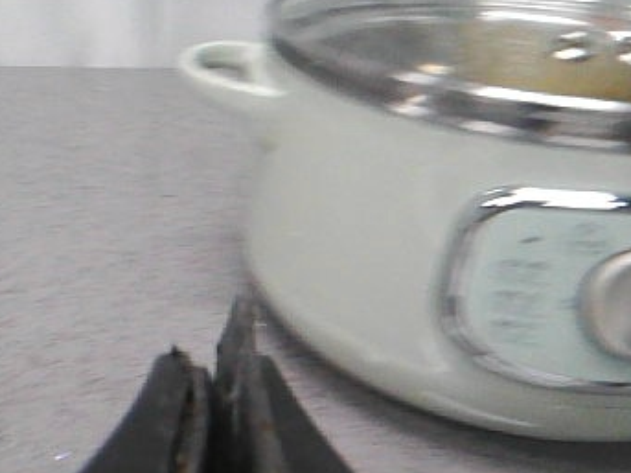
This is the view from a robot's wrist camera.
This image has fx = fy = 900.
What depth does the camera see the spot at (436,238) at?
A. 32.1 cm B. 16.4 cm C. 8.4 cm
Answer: A
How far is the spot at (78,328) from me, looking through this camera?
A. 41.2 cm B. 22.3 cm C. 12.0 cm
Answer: A
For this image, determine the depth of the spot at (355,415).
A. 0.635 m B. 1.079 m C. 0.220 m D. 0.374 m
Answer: D
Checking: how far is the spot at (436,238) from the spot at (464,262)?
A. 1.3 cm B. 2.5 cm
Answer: A
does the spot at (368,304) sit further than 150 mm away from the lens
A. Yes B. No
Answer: A
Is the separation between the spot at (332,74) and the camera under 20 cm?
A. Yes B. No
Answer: B
